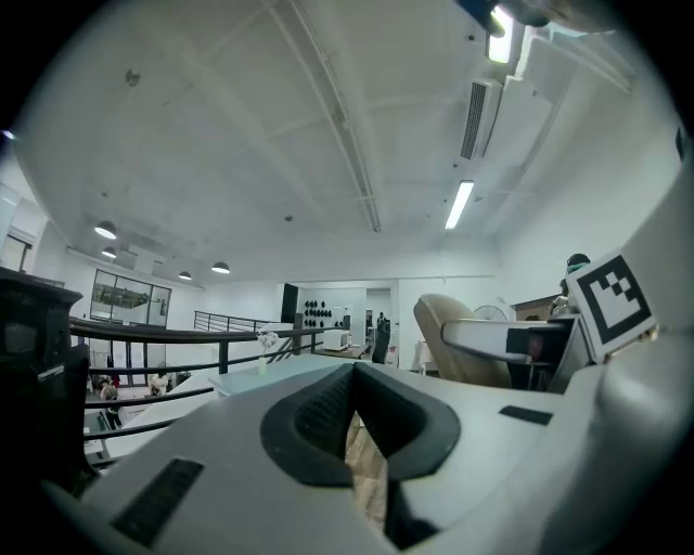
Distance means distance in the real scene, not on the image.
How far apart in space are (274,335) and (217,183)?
3680mm

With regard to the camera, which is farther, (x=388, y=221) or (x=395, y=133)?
(x=388, y=221)

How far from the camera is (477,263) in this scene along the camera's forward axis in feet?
10.675

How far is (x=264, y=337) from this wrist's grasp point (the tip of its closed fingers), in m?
1.165

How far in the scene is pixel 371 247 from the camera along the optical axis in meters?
4.075

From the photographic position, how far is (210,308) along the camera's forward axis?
571.2 centimetres

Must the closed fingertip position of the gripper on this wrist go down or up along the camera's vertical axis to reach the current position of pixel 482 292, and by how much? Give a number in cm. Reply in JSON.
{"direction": "down", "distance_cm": 25.2}

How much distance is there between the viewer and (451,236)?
11.620 feet

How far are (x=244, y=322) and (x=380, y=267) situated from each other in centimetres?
492.5

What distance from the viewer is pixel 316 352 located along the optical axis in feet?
7.529

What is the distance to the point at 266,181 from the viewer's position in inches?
110.93

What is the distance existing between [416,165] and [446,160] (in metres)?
0.473

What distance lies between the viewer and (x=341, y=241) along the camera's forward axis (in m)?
4.360

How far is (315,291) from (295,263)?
204.5 cm

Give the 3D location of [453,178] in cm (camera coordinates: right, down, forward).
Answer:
(181.6, -174.2, 228.0)

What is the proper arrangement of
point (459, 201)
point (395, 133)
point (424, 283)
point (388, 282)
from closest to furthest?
point (395, 133) < point (459, 201) < point (424, 283) < point (388, 282)

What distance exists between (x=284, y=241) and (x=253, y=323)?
2965 millimetres

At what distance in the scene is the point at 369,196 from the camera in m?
2.719

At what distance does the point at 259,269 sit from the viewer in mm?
4971

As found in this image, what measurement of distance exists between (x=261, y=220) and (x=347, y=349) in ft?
13.070

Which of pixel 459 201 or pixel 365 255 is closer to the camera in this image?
pixel 459 201

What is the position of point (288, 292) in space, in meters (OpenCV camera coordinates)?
(-2.136, 0.478, 5.655)

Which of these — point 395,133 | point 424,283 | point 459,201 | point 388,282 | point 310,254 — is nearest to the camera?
point 395,133

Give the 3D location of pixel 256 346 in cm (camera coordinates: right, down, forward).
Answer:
(-171.4, 125.9, 268.7)

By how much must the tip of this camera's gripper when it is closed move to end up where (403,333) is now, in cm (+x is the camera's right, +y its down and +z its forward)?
(124.1, 118.2, 338.4)

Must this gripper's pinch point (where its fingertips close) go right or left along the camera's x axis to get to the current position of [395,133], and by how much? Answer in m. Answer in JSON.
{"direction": "right", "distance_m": 0.637}

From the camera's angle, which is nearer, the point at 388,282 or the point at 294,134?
the point at 294,134
